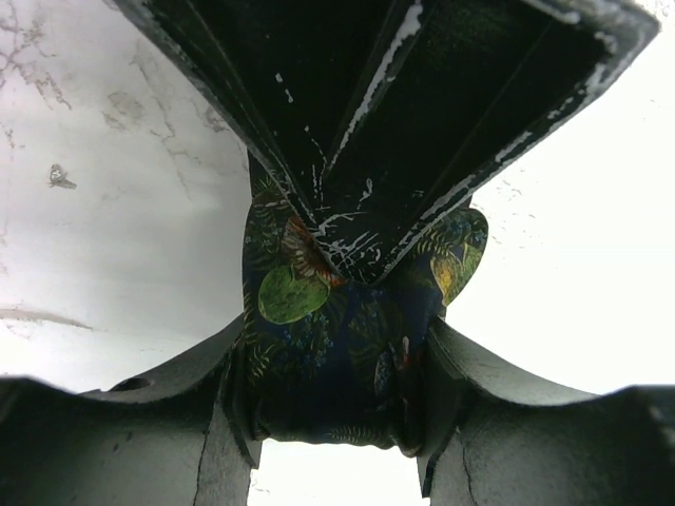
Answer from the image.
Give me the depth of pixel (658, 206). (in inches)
6.6 inches.
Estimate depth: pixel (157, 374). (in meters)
Looks like 0.083 meters.
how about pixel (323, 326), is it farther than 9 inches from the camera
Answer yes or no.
no
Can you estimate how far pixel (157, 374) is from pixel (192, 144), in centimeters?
Just about 8.8 centimeters.
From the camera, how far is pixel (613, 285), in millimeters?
It's 174 millimeters away.
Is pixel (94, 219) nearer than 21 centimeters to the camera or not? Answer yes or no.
yes
